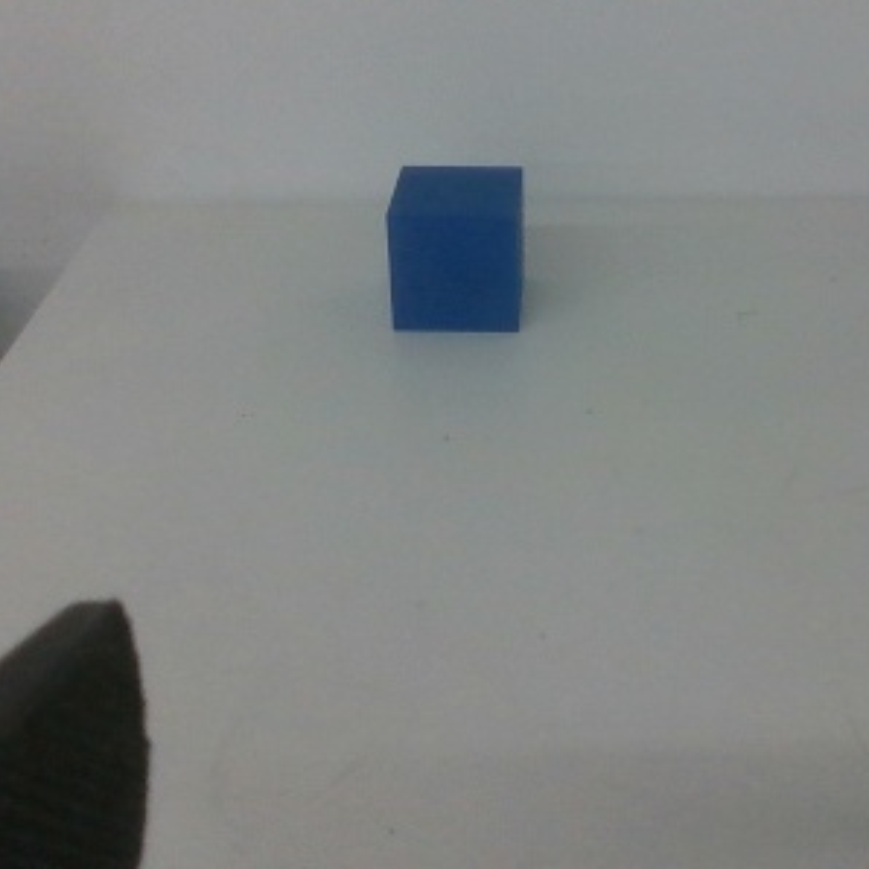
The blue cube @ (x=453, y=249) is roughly 5 centimetres across.
